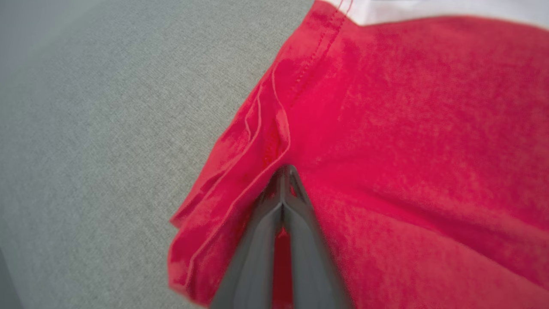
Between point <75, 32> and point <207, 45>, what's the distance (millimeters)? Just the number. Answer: 207
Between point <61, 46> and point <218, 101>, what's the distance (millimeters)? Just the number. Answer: 249
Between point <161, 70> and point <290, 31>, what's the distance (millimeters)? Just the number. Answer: 113
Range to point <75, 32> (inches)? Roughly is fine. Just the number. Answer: 10
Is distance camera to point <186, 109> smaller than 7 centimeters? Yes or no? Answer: no
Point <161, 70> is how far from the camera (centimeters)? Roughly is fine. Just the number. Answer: 18
